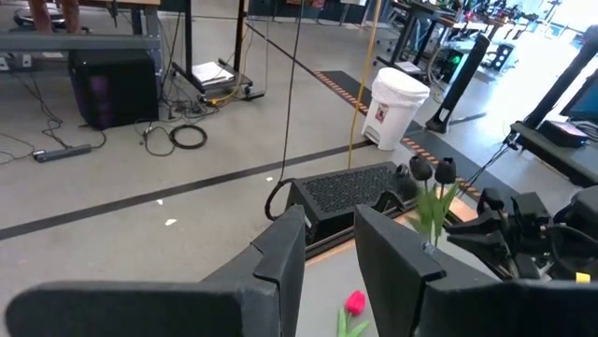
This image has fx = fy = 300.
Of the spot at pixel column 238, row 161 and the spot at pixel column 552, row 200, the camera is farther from the spot at pixel column 552, row 200.
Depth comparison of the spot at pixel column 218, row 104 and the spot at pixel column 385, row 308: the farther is the spot at pixel column 218, row 104.
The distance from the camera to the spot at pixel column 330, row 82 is 11.9ft.
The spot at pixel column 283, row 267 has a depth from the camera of 0.2ft.
